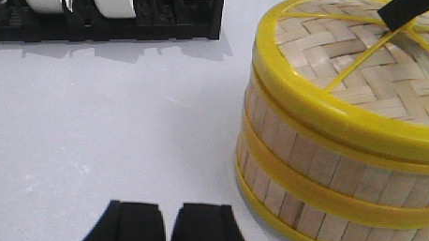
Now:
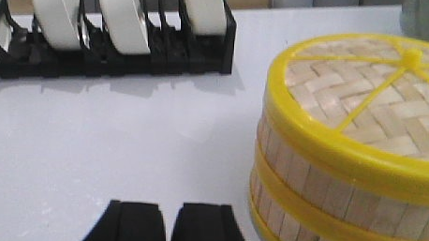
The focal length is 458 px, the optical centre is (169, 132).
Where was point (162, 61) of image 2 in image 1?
[148, 25]
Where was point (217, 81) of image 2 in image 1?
[205, 46]
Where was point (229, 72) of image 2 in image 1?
[216, 37]
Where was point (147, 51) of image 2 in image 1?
[132, 14]
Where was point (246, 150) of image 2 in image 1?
[233, 117]
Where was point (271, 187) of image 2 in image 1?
[257, 153]
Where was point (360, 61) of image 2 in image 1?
[352, 20]
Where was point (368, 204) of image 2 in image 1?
[354, 170]
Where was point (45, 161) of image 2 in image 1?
[28, 128]
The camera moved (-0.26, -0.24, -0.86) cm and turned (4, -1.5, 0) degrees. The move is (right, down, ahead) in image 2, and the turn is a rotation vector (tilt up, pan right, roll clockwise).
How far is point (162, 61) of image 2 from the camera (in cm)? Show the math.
Same point in image 1: (148, 25)
Lens distortion: small
Without the rotation = (148, 25) rotated by (-4, 1.5, 0) degrees = (160, 58)
Parallax in y = 58 - 61 = -3 px, too small to triangulate
Depth: about 67.0 cm
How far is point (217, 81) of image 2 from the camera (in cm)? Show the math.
Same point in image 1: (205, 46)
Lens distortion: small
Without the rotation = (205, 46) rotated by (-4, 1.5, 0) degrees = (217, 79)
Parallax in y = 79 - 81 = -2 px, too small to triangulate
Depth: about 67.5 cm
